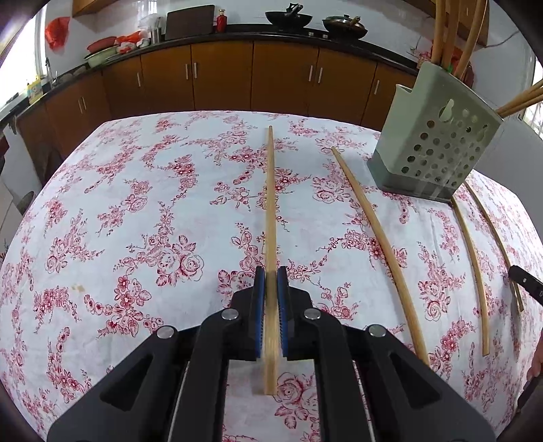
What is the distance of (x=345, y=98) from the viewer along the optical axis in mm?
1106

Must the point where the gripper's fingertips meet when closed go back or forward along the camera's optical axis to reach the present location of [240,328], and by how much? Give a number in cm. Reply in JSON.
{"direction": "back", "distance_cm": 5.9}

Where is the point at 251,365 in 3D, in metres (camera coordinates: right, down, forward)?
(-0.011, 0.079, 0.094)

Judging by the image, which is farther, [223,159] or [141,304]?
[223,159]

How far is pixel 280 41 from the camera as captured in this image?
2.799 ft

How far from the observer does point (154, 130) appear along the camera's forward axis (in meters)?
0.24

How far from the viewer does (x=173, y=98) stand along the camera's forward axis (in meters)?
1.11

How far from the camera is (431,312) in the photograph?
0.11m

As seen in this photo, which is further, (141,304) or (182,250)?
(182,250)

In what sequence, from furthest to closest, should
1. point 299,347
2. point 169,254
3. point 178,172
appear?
1. point 178,172
2. point 169,254
3. point 299,347

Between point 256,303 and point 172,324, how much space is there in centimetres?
6.1

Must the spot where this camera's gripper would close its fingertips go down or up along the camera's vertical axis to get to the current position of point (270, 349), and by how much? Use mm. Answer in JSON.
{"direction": "down", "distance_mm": 35}

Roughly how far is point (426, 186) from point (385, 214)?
7.8 cm

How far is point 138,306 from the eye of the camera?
105 mm

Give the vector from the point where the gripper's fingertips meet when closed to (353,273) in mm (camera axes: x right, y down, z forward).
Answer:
(57, 2, 5)

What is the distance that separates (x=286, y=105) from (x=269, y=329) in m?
1.34

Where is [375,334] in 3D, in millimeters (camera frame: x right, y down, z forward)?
(38, 41, 61)

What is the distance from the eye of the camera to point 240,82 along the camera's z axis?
1063 millimetres

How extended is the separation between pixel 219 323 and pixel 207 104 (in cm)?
141.0

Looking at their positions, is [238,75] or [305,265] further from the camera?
[238,75]

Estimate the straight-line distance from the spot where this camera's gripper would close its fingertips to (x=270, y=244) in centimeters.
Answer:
2.2

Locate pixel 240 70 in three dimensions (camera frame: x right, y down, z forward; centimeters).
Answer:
(-18.2, -88.9, 99.6)

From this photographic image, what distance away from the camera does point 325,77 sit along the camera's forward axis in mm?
1008

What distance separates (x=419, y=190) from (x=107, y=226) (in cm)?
31.5

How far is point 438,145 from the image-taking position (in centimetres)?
14.5

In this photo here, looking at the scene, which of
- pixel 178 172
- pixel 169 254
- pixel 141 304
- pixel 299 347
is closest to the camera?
pixel 299 347

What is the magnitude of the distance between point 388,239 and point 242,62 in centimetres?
125.9
